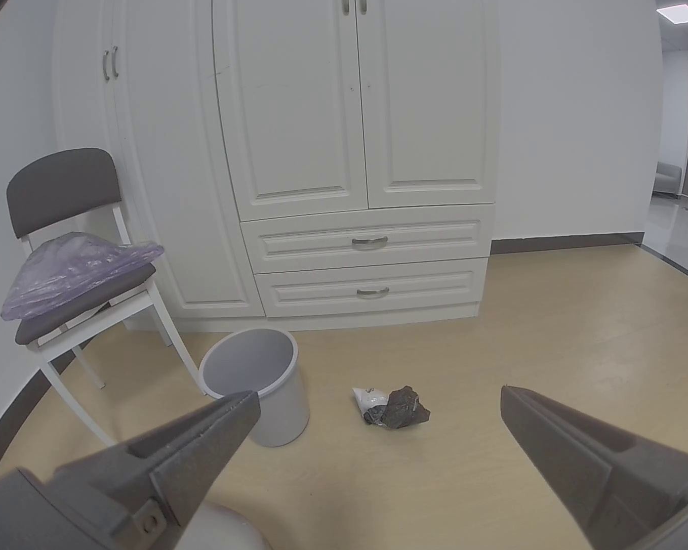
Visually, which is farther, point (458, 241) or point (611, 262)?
point (611, 262)

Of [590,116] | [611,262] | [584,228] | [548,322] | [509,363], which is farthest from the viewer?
[584,228]

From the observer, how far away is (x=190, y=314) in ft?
3.253

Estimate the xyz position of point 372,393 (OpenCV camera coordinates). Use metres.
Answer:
(0.068, 0.301, 0.634)

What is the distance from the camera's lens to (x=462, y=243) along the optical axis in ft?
2.561

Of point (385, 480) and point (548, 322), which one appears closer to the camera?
point (385, 480)

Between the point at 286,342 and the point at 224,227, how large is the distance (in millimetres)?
433

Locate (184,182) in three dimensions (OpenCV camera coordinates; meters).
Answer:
(-0.507, -0.281, 0.737)

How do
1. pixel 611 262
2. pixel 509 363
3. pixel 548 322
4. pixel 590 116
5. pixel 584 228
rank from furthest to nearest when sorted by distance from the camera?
pixel 584 228 > pixel 611 262 > pixel 590 116 > pixel 548 322 > pixel 509 363

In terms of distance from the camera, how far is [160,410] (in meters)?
0.699

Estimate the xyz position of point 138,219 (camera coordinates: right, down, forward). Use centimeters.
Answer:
(-73.8, -18.8, 80.2)

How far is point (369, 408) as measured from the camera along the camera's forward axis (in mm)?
609

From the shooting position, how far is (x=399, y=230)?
77.6 cm

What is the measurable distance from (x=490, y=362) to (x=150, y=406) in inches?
43.76

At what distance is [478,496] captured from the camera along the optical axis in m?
0.415

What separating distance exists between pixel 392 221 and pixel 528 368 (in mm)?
633

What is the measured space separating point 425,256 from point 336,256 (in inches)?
11.12

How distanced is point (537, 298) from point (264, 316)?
3.766 ft

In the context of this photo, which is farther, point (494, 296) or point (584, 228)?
point (584, 228)

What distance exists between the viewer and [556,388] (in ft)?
1.930

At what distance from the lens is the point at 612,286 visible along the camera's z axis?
92.6 centimetres

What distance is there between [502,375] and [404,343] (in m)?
0.338

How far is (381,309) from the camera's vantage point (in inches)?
36.36
